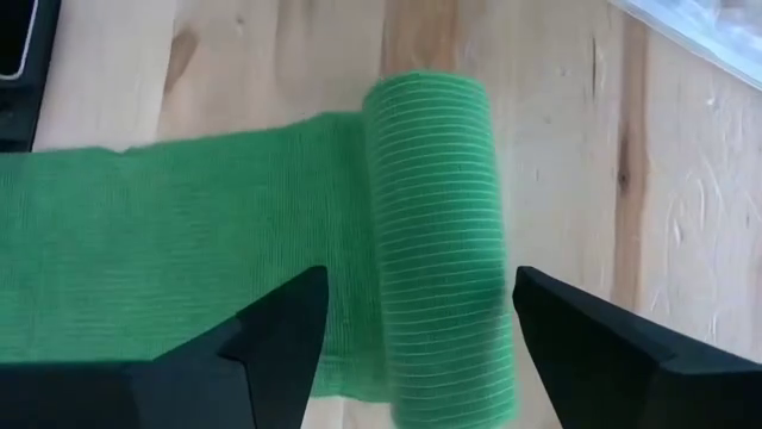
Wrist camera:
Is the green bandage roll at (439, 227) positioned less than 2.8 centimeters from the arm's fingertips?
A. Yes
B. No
A. Yes

